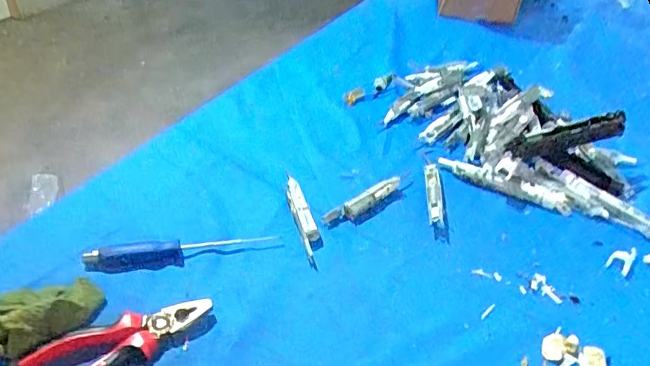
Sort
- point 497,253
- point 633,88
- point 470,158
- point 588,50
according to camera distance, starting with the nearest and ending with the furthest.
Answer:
point 497,253
point 470,158
point 633,88
point 588,50

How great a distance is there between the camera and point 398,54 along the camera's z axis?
3.279ft

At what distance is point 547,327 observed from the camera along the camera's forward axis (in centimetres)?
47.3

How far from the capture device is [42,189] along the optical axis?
151.4cm

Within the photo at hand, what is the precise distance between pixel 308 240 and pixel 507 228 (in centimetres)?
23.3

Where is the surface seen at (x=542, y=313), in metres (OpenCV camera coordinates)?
(0.213, 0.128, 0.485)

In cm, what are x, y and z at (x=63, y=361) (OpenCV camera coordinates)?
(-21.7, 14.8, 41.1)

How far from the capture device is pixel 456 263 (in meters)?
0.53

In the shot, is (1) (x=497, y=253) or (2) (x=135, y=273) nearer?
(2) (x=135, y=273)

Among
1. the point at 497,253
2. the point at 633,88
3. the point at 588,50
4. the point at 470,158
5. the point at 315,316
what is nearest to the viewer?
the point at 315,316

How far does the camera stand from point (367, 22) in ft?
2.95

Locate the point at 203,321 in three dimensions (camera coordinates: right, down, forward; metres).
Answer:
(-0.109, 0.125, 0.446)

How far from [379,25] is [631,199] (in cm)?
51.7

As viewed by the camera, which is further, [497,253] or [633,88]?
[633,88]

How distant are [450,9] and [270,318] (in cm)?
84.3

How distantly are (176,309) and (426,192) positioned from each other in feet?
1.00

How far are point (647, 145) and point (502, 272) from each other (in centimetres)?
37.5

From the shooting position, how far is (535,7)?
1033 millimetres

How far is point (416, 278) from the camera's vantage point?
0.51m

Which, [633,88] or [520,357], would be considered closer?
[520,357]

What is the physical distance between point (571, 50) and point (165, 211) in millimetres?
814

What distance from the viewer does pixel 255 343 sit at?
0.45 m

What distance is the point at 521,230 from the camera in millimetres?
569
